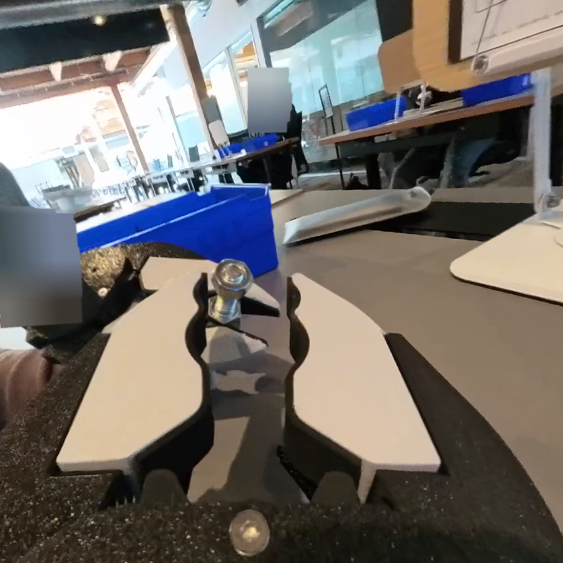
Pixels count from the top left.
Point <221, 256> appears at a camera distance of 38.9 centimeters.
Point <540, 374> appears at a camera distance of 20.1 centimeters.
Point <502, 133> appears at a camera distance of 153.5 centimeters.
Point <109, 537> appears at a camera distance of 4.3 centimeters.
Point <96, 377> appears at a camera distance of 7.3 centimeters.
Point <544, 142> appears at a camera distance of 34.1 centimeters.
